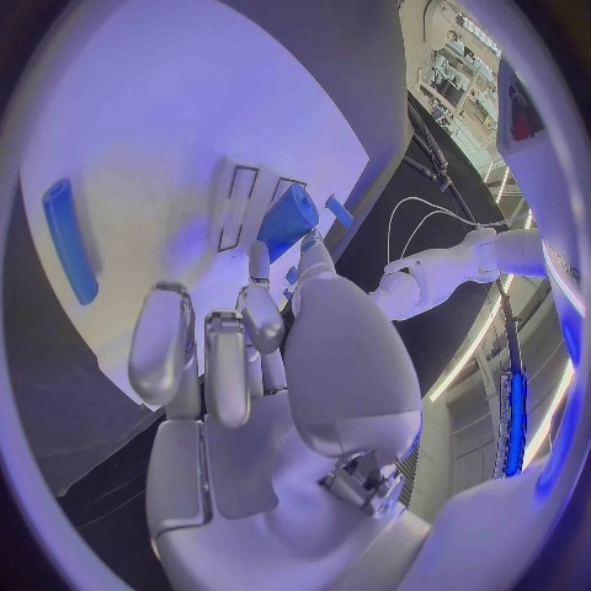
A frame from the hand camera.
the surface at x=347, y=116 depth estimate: 135 mm.
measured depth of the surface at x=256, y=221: 129 mm.
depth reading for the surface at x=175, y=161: 63 mm.
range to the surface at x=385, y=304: 315 mm.
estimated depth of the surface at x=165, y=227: 81 mm.
